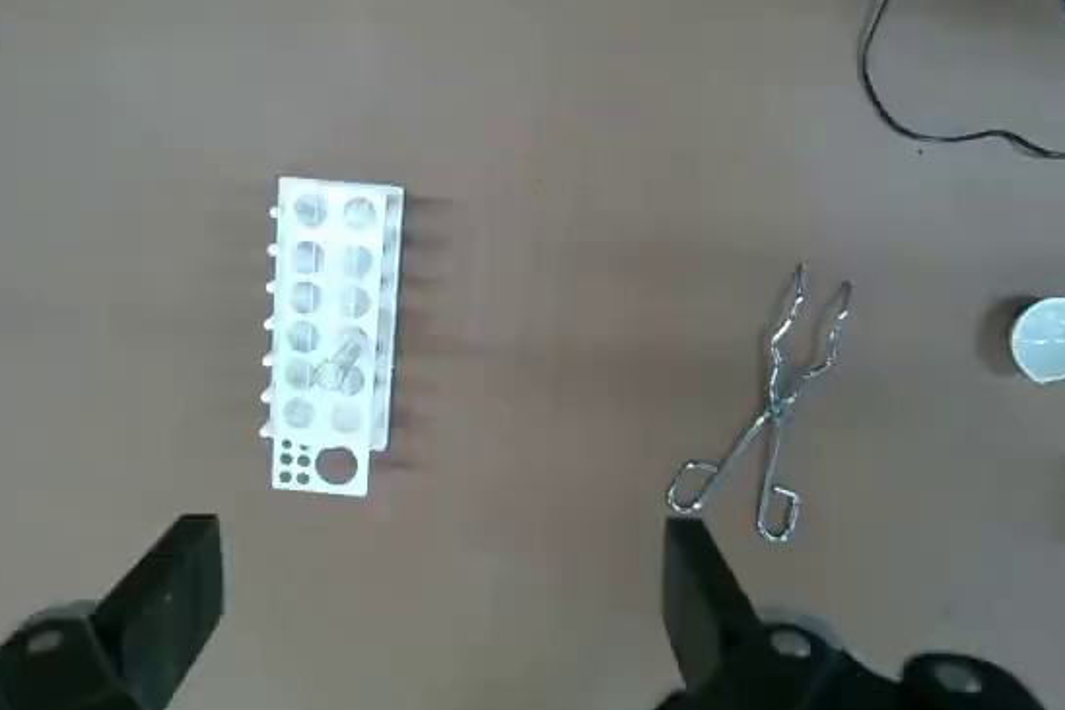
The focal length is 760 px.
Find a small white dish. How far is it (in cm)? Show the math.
Pixel: (1056, 329)
Edges: (1053, 298), (1053, 382)
Span in the image = 382 - 298 = 84 px
Real span ≈ 6.7 cm
Distance = focal length · real span / span in the image = 760 · 6.7 / 84 = 60.6 cm
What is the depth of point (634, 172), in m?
0.599
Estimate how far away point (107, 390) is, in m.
0.638
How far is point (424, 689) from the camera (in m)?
0.674
